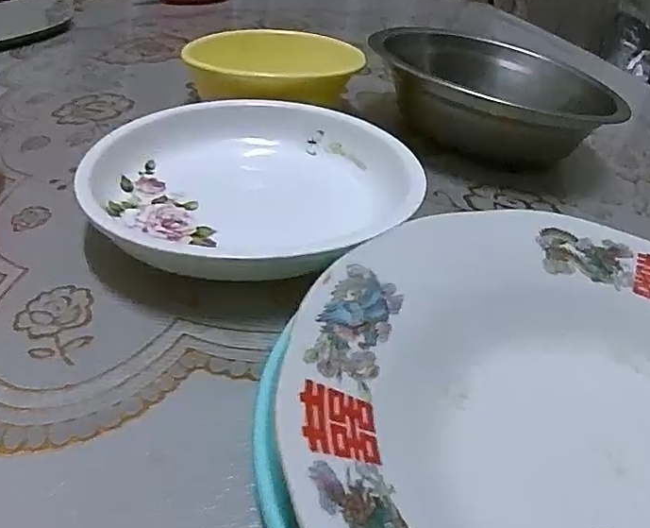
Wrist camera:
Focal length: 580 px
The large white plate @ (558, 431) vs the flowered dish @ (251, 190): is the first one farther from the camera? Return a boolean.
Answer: False
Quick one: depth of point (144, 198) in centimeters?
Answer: ~26.0 cm.
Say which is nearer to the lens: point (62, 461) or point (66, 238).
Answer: Point (62, 461).
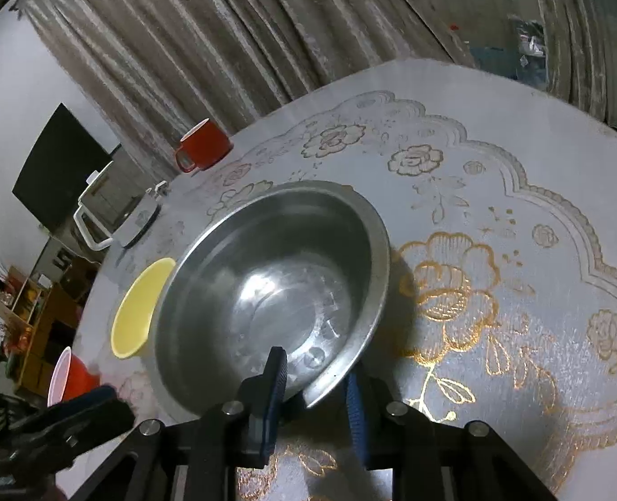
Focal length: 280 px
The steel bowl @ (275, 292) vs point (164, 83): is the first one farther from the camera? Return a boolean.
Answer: False
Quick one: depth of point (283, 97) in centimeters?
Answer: ~150.3 cm.
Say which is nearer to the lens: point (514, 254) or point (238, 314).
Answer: Point (514, 254).
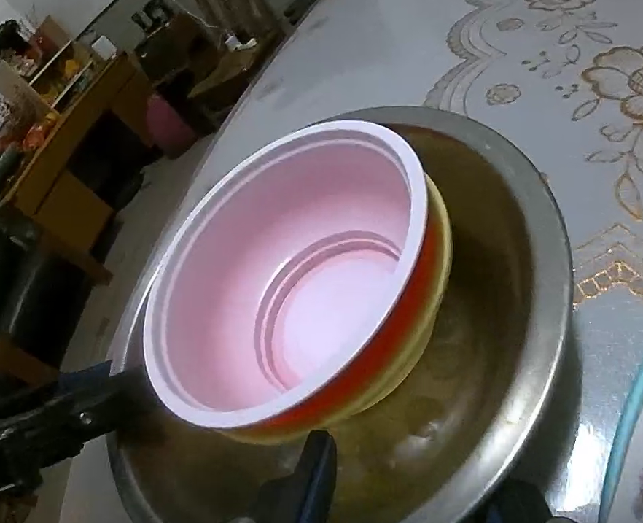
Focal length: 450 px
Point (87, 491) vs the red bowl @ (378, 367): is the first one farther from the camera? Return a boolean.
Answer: True
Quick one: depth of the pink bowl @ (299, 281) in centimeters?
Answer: ~19.1 cm.
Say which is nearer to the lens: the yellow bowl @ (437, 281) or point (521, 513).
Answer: Point (521, 513).
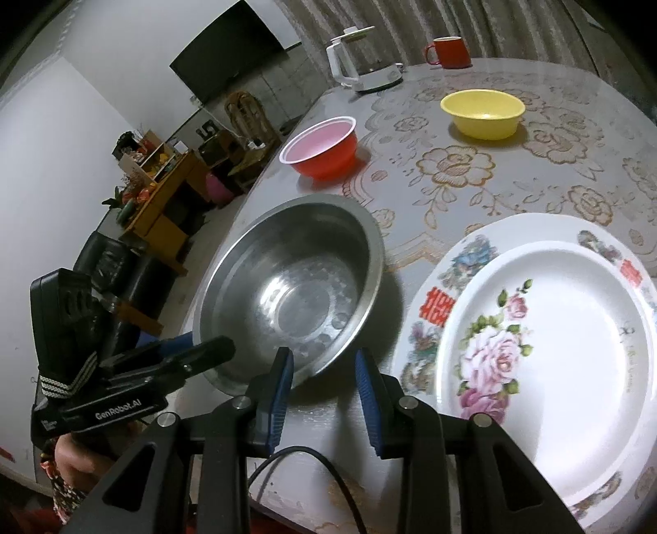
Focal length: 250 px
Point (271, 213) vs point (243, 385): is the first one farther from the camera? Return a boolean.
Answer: True
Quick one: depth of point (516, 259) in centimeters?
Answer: ~11.8 cm.
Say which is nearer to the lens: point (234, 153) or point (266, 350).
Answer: Point (266, 350).
